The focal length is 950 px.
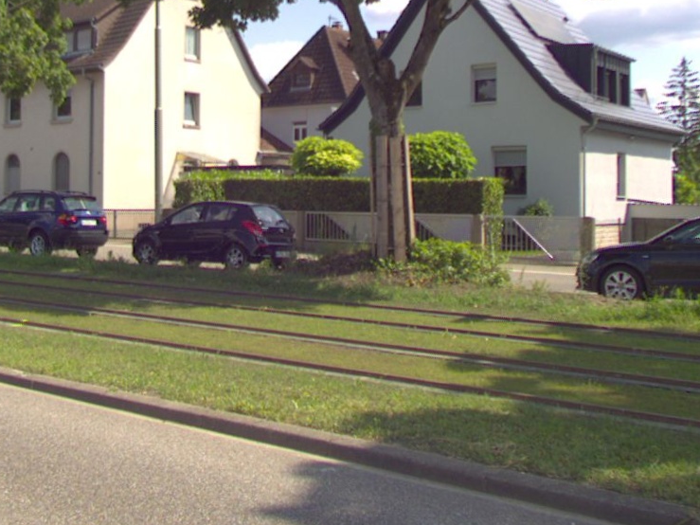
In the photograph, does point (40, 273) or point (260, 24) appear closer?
point (40, 273)

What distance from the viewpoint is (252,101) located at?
44956mm

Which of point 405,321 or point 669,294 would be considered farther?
point 669,294

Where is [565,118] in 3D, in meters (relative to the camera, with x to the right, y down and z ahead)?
(6.34, -4.22, 29.29)

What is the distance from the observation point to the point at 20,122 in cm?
3970

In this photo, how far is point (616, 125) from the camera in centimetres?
3077

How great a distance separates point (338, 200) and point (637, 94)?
641 inches

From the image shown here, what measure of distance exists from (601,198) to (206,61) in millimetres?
19377

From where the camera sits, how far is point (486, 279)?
16046 millimetres

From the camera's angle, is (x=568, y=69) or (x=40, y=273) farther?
(x=568, y=69)

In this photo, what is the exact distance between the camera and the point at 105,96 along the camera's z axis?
36.9 meters

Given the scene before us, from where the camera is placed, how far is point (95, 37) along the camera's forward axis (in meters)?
38.2

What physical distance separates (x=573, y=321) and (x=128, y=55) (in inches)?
1158

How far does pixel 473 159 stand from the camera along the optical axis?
91.2ft

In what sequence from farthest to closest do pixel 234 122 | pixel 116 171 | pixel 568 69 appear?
1. pixel 234 122
2. pixel 116 171
3. pixel 568 69

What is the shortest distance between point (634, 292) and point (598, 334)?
359 centimetres

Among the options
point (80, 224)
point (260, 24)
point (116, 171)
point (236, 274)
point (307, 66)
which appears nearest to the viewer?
point (236, 274)

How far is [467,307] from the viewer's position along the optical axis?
1378 cm

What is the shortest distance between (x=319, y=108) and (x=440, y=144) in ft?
78.1

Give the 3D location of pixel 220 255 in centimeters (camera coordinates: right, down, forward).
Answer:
(-271, -13, 1956)

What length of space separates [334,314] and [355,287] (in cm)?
238

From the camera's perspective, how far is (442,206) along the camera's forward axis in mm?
25279

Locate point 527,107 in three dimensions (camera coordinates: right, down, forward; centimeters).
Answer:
(536, -468, 2994)
